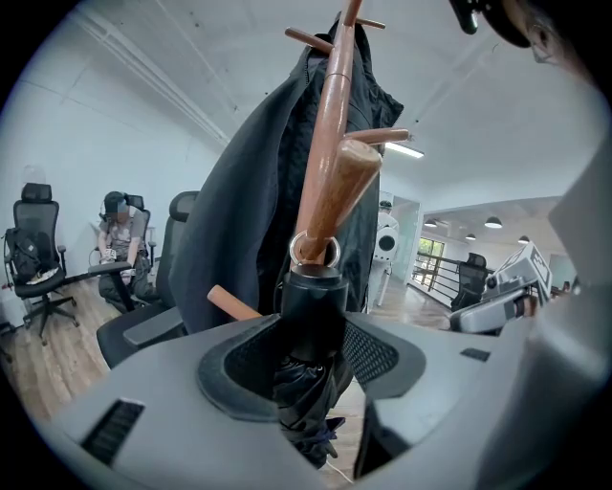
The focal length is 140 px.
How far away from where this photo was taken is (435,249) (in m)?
3.569

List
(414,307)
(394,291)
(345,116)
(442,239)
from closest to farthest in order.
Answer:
(345,116), (414,307), (394,291), (442,239)

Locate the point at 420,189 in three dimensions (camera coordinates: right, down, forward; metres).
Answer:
(3.192, -1.582, 3.358)

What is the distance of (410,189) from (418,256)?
1985 millimetres

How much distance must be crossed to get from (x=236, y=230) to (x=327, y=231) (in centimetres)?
12.1

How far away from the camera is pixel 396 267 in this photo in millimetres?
4052

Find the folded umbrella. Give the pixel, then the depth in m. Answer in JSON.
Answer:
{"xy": [312, 299], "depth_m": 0.087}

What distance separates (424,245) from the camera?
3.855 meters

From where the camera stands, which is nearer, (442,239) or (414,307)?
(414,307)

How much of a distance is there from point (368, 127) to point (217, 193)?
0.771ft

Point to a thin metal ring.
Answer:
(314, 252)

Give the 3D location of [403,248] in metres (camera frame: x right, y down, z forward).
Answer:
(2.858, 0.115, 3.893)

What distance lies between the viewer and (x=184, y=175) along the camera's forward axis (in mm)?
2370

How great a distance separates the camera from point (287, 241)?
0.168m

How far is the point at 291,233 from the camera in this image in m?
0.169

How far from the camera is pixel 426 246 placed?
3.788 meters

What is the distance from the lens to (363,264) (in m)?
0.155

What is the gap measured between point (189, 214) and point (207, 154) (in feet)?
13.372

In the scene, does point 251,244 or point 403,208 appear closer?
point 251,244
